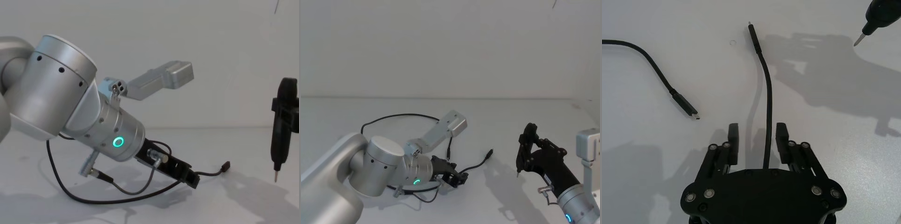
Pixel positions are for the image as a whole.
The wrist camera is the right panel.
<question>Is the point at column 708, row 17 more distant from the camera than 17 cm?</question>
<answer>Yes</answer>
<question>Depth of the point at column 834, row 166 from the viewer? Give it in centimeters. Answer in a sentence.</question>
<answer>Measured from the camera, the point at column 834, row 166 is 18 cm away.</answer>
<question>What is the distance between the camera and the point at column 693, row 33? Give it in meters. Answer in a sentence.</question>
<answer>Looking through the camera, the point at column 693, row 33 is about 0.22 m away.</answer>
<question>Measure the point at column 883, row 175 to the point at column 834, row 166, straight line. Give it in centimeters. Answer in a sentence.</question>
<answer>A straight line from the point at column 883, row 175 to the point at column 834, row 166 would be 5 cm long.</answer>
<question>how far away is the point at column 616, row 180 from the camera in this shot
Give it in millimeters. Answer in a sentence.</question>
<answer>The point at column 616, row 180 lies at roughly 155 mm from the camera.</answer>
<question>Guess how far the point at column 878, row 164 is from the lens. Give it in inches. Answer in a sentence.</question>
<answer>The point at column 878, row 164 lies at roughly 7 in from the camera.</answer>
